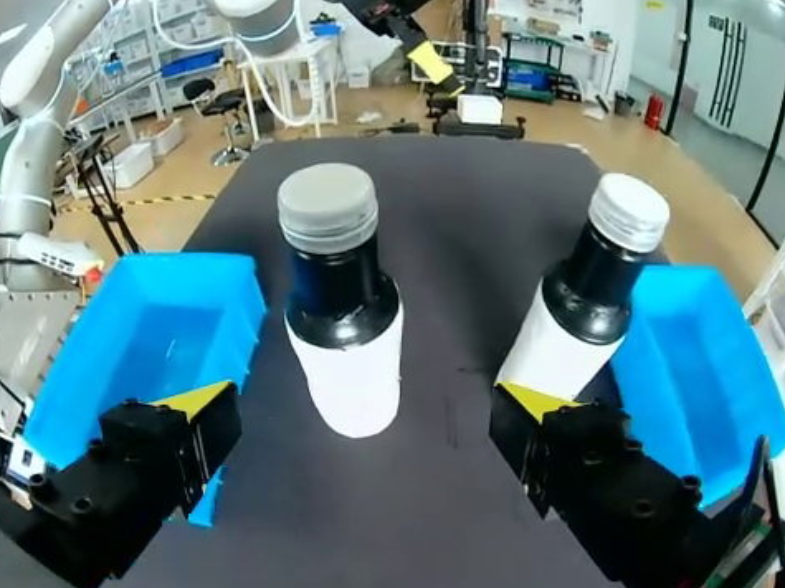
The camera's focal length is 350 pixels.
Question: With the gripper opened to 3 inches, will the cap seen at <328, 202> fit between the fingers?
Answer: yes

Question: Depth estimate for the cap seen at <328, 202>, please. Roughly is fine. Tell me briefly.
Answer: The cap seen at <328, 202> has a depth from the camera of 5 inches.

